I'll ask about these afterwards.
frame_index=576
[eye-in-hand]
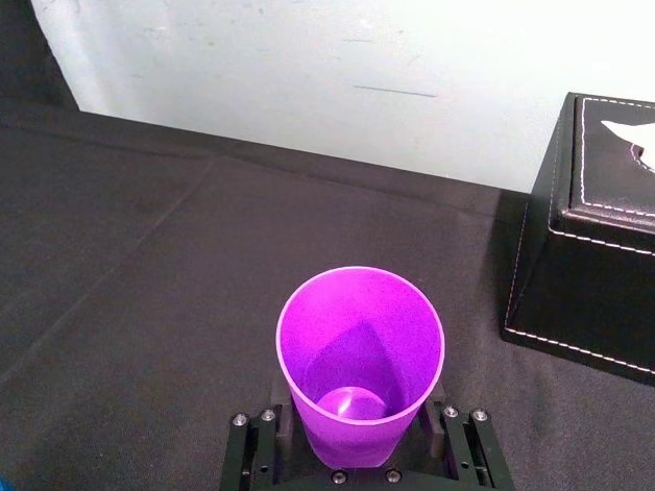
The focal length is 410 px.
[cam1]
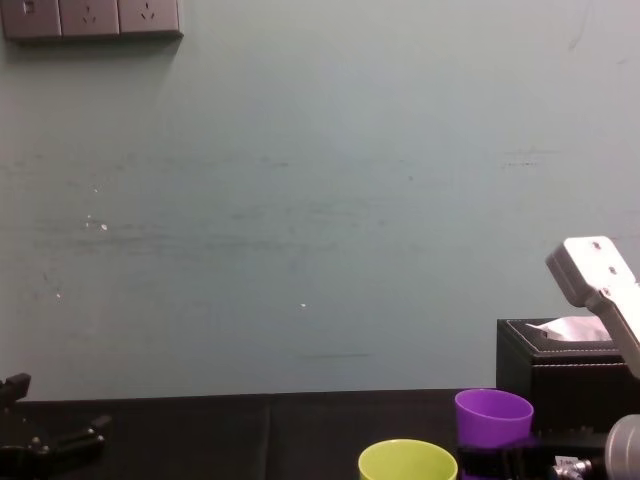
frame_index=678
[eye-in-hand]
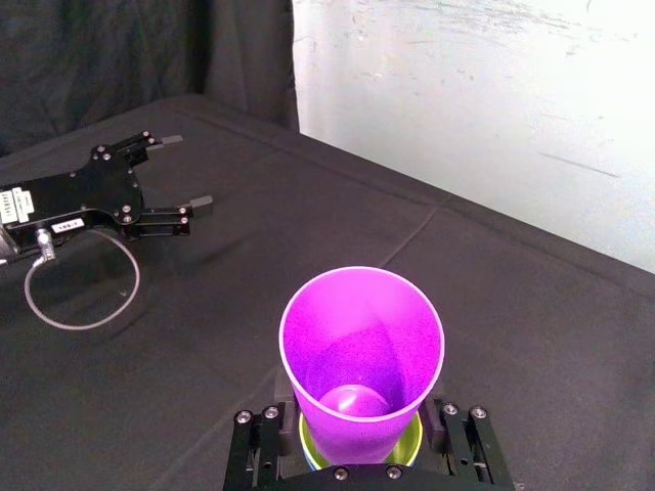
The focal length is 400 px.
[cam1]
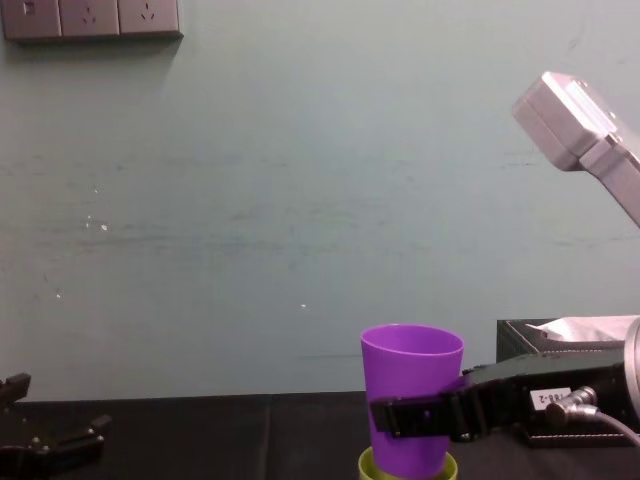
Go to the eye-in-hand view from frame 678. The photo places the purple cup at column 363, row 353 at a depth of 18.8 centimetres.
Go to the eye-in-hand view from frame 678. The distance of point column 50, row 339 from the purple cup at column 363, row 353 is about 32.9 centimetres.
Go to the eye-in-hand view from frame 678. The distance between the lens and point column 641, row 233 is 62.4 centimetres.
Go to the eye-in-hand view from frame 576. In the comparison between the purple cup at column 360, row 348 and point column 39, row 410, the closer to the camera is the purple cup at column 360, row 348.
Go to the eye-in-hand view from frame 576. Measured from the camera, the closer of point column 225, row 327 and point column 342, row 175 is point column 225, row 327.
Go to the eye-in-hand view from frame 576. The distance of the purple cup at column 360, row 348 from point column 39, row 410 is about 17.7 centimetres.
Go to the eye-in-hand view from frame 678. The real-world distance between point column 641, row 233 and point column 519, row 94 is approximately 28.9 centimetres.
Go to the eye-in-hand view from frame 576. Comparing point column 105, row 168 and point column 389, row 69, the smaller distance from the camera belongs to point column 105, row 168.
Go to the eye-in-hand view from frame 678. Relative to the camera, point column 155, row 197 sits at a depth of 53.1 centimetres.
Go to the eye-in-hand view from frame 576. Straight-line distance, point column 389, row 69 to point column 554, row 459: 51.1 centimetres.
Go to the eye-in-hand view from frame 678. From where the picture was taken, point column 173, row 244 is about 45.8 centimetres away.
